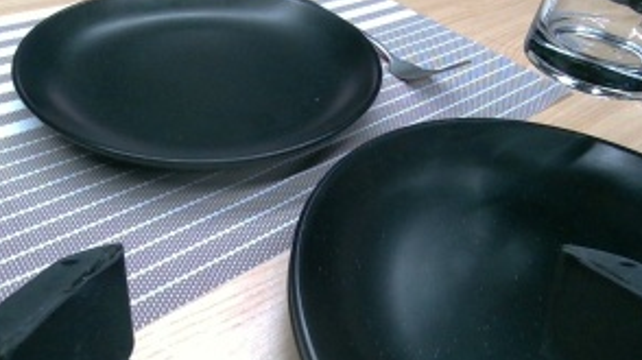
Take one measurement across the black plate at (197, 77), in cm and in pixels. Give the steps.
Physical size ≈ 20.3 cm
Edge pixels: (14, 76), (381, 76)
Apparent size = 381 - 14 = 367 px
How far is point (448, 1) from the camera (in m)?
0.443
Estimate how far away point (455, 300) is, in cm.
18.7
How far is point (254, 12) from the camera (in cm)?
34.9
